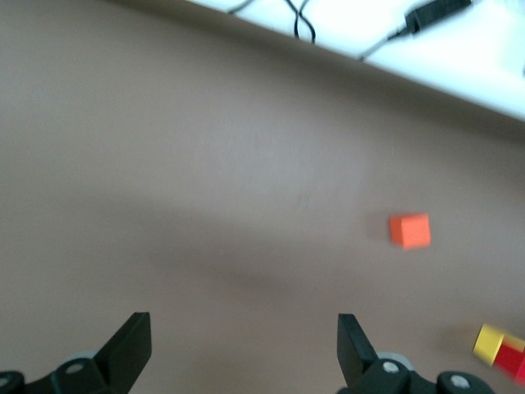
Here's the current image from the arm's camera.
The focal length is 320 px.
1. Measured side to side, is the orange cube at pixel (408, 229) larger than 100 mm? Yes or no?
No
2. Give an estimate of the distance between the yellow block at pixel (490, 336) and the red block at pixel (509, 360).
51 mm
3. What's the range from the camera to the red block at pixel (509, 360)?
556 mm
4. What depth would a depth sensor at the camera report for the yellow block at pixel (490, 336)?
603 mm
